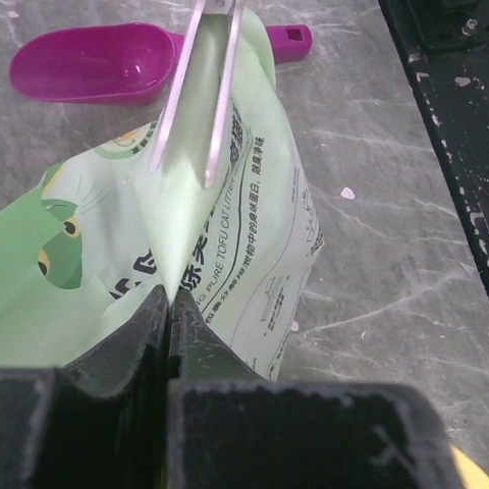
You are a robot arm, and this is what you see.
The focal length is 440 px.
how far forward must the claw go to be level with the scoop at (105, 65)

24.2 centimeters.

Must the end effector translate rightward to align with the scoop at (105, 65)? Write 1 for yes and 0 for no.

0

